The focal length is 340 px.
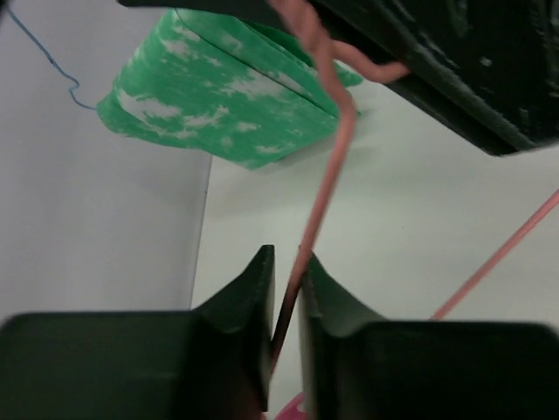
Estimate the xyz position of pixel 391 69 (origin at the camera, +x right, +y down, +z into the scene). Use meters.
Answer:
(0.025, -0.033, 0.080)

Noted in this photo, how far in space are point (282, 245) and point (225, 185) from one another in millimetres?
205

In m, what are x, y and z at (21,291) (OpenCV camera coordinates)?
(-0.398, 0.123, 0.511)

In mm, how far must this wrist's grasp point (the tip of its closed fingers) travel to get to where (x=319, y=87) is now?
269

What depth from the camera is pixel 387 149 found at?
1.507ft

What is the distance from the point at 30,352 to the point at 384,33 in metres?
0.08

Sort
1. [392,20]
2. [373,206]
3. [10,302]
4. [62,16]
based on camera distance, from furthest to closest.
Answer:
[62,16]
[10,302]
[373,206]
[392,20]

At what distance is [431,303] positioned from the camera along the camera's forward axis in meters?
0.39

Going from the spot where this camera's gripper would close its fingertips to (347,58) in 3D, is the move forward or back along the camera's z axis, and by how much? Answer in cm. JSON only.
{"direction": "back", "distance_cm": 6.6}

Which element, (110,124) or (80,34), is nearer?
(110,124)

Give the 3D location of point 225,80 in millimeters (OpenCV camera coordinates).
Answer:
(-61, -136, 358)

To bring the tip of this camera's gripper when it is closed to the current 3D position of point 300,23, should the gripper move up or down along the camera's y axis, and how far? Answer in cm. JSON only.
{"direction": "up", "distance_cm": 6.5}

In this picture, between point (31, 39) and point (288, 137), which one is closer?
point (288, 137)

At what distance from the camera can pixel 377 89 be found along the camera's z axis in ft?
1.60

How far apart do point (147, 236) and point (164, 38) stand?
17.12 inches

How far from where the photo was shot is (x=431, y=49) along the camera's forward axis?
0.07 metres

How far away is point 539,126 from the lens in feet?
0.26

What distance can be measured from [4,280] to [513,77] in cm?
63.9

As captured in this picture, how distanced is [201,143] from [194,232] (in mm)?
300

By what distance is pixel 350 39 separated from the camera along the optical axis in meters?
0.08

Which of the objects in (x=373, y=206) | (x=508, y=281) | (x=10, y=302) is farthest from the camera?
(x=10, y=302)

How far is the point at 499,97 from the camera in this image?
0.07 metres

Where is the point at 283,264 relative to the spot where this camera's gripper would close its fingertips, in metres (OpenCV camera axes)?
(-0.002, 0.067, 0.399)

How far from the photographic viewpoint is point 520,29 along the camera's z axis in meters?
0.07

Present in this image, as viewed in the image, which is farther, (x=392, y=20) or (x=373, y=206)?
(x=373, y=206)

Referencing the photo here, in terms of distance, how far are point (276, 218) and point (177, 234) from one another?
0.25 metres

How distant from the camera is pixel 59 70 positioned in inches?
21.71
